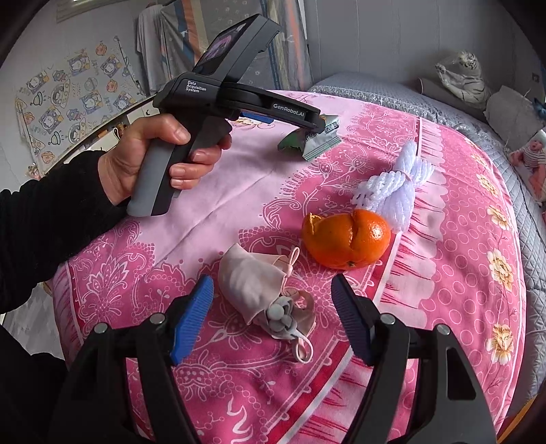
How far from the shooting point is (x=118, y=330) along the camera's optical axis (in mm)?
65

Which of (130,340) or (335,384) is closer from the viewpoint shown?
(130,340)

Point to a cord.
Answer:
[278,319]

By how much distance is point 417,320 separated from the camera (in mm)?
113

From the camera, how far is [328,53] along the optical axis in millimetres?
1527

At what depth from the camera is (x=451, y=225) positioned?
0.162 metres

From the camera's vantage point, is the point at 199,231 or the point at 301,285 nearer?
the point at 301,285

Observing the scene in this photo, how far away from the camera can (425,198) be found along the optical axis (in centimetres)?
19.3

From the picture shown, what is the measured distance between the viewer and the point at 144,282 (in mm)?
159

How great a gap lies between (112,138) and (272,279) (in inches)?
105.49

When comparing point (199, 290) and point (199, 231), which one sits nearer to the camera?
point (199, 290)

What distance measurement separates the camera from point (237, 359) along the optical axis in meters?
0.115

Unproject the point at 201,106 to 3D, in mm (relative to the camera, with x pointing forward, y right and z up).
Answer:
(137, -55, 89)

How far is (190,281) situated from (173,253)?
0.038m

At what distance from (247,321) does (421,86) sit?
203.3 cm

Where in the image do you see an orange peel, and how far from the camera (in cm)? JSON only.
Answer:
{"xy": [346, 237], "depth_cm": 13.7}

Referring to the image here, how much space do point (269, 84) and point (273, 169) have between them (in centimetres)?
174.7

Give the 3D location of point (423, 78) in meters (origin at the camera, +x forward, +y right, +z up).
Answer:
(1.145, 1.319, 1.253)

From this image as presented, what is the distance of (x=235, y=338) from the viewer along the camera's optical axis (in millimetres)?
126
